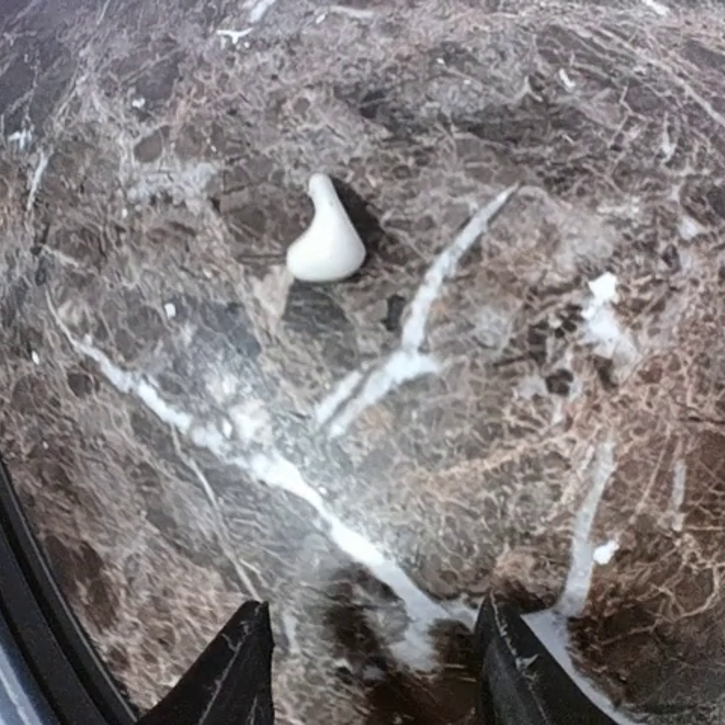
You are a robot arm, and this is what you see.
Prompt: Along the tool's pointing axis, how far past the tip is the white earbud? Use cm.
Response: 5.0

Prompt: Which horizontal and vertical shift centers the end effector on the white earbud? Use cm.
Response: left by 1.0, up by 6.1

